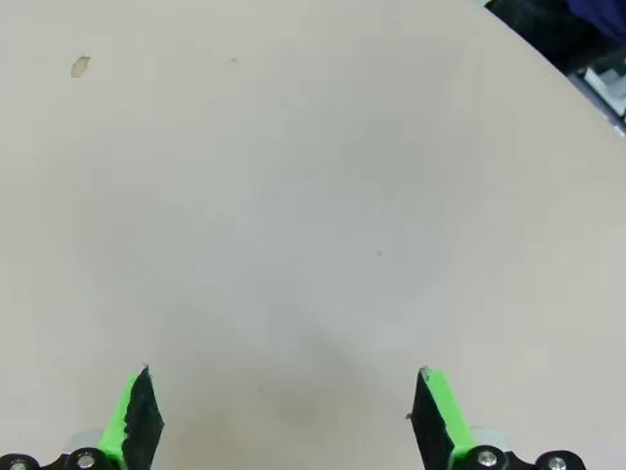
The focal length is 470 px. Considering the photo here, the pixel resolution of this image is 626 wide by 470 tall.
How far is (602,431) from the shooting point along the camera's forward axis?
28.0 cm

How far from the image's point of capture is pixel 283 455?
234 millimetres

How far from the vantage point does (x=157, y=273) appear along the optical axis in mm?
239

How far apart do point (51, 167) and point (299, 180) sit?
5.66 inches

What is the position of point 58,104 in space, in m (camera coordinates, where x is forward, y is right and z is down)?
(0.243, -0.150, -0.079)

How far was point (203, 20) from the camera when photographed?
0.272 meters

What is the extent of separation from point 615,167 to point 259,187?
0.938 feet

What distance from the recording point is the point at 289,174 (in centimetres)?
26.4

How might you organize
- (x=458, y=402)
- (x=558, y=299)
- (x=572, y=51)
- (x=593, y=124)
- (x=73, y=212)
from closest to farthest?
(x=73, y=212), (x=458, y=402), (x=558, y=299), (x=593, y=124), (x=572, y=51)

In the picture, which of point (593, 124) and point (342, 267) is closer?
point (342, 267)

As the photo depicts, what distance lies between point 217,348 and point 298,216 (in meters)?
0.084

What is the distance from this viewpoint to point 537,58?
326 mm

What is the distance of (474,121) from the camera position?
29.9cm

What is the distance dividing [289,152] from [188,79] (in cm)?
7.5

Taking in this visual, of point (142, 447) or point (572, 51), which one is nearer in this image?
point (142, 447)

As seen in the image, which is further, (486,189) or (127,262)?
(486,189)

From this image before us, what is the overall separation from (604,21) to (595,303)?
432 mm

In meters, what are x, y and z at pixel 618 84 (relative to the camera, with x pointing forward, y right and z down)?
(1.615, 1.301, -0.627)

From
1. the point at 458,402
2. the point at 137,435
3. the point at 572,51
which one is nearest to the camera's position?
the point at 137,435

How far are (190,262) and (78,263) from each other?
2.46 inches

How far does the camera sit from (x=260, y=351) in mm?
242

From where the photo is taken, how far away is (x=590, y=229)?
0.306 m

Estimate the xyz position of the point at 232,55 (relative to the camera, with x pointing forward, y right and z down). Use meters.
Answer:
(0.271, -0.048, -0.111)
